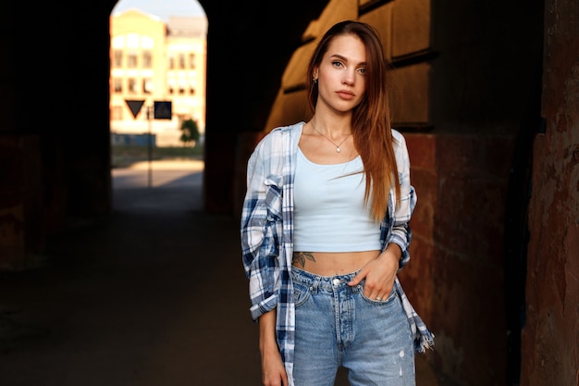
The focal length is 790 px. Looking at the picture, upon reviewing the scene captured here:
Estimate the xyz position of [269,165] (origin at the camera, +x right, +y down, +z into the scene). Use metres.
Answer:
(-0.06, -0.08, 2.25)

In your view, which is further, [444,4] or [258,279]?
[444,4]

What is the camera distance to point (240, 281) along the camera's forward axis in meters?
7.80

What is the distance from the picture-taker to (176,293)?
282 inches

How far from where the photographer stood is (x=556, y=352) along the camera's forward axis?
9.09 feet

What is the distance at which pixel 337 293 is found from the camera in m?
2.19

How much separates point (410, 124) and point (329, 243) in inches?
129

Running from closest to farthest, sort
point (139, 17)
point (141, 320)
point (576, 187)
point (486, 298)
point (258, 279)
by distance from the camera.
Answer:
point (258, 279) < point (576, 187) < point (486, 298) < point (141, 320) < point (139, 17)

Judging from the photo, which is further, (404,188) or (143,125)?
(143,125)

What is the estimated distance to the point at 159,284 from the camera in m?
7.56

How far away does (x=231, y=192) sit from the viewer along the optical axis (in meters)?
14.2

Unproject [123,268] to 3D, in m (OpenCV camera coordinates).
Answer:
(-1.76, 0.80, 8.39)

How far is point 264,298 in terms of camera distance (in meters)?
2.21

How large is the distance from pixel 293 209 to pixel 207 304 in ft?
15.4

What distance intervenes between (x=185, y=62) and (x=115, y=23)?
6627 mm

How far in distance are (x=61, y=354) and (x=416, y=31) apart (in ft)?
10.4

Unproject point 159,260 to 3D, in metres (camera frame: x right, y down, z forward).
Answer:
(-1.47, 0.76, 8.95)

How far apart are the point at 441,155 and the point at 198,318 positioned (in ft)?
8.16

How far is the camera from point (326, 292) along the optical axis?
2.20 m

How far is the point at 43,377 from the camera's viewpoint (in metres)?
4.82

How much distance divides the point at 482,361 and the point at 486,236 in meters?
0.69

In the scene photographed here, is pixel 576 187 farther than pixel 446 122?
No

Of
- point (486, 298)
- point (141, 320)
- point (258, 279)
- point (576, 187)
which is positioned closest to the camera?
point (258, 279)
